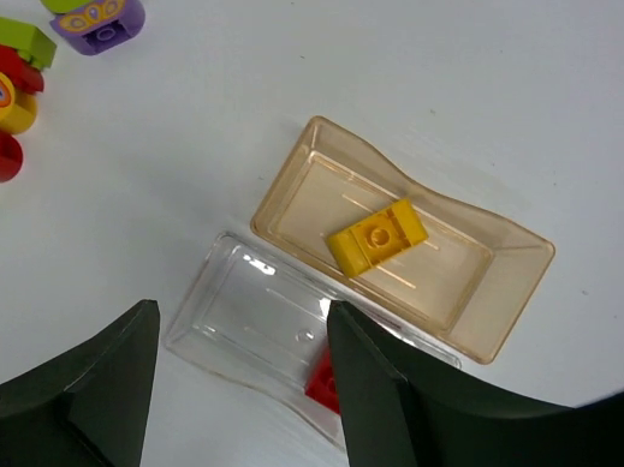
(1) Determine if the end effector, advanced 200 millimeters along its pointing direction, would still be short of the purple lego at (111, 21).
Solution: yes
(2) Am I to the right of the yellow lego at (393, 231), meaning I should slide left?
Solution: no
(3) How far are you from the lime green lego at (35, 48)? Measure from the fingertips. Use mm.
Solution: About 291 millimeters.
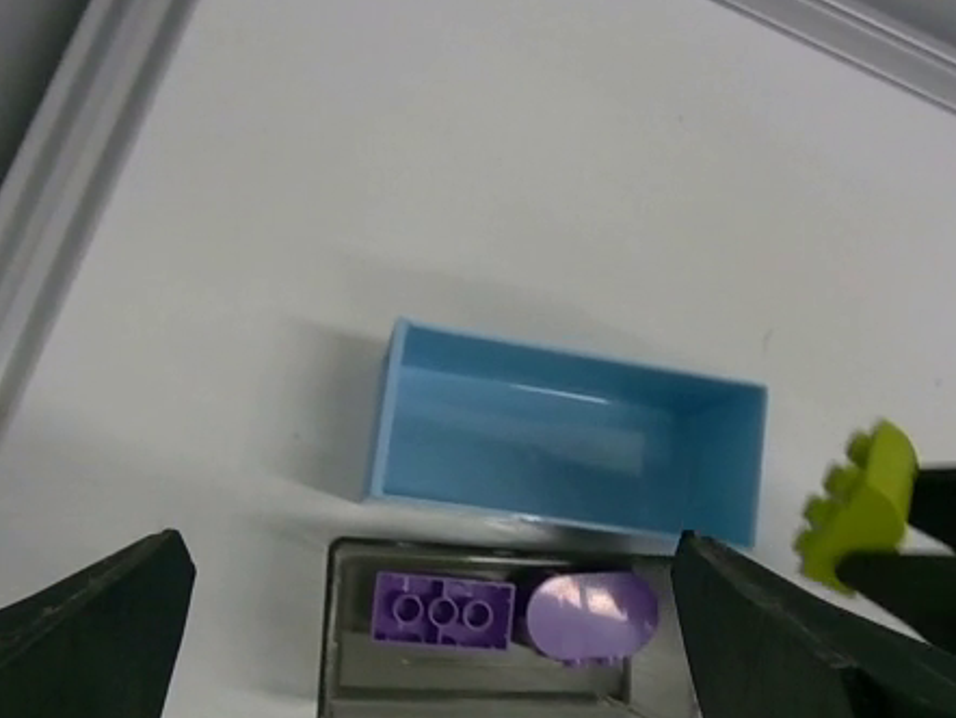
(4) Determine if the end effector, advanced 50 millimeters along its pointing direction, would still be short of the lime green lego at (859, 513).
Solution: yes
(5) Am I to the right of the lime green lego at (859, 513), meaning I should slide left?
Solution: no
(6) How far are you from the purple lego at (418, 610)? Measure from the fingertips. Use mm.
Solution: About 240 millimeters.
